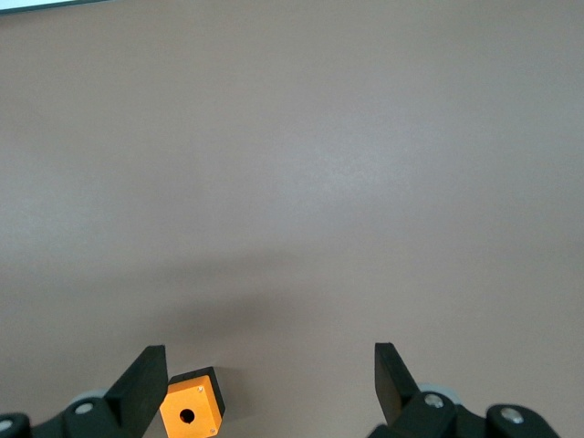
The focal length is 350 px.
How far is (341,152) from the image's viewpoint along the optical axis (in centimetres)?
55.4

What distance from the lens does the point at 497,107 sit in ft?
1.801

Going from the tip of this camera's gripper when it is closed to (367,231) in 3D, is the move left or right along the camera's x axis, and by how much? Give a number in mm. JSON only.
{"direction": "right", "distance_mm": 126}

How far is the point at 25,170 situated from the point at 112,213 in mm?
157

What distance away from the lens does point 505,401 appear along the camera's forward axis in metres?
0.568

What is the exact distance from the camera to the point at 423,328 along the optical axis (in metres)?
0.564

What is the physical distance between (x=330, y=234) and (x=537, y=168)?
34.4 cm

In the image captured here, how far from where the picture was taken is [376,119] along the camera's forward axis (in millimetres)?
552

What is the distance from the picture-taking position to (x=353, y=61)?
548 mm

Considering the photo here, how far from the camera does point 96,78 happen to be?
0.552 m

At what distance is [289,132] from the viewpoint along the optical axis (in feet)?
1.816

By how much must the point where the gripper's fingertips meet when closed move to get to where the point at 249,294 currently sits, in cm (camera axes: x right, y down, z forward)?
(-6.1, 5.8, 40.1)

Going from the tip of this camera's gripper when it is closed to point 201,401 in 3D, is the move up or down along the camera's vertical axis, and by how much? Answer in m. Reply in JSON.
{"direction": "down", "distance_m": 0.204}

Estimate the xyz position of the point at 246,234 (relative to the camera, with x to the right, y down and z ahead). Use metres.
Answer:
(-0.075, 0.023, 0.560)

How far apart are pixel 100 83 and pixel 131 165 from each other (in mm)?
138

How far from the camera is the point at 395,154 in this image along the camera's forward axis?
554 millimetres

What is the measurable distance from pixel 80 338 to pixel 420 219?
58.0cm

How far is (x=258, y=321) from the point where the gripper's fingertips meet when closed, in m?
0.418

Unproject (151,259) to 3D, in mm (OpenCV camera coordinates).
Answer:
(-228, 63, 563)

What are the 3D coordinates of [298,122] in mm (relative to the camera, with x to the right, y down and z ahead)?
(7, -153, 553)

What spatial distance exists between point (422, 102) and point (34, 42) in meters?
0.618

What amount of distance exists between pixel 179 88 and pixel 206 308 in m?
0.352
